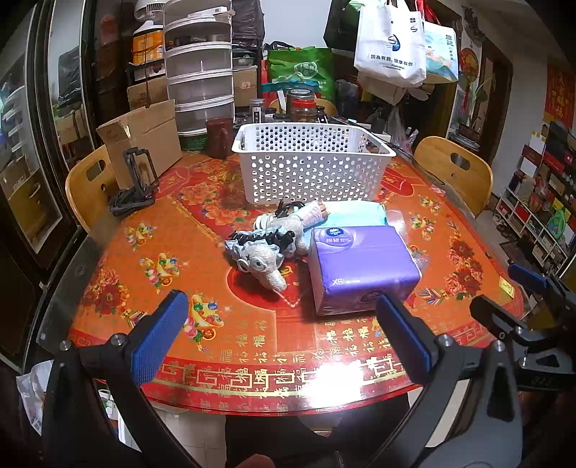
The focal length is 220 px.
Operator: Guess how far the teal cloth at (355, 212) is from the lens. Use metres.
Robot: 0.349 m
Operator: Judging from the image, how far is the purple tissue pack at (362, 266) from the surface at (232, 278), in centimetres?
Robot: 18.0 cm
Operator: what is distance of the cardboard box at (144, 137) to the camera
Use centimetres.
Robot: 44.2 cm
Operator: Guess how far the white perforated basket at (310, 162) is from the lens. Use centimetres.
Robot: 36.1 cm
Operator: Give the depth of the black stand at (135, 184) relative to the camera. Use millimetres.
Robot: 394 mm
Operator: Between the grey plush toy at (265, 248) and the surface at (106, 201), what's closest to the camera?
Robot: The grey plush toy at (265, 248)
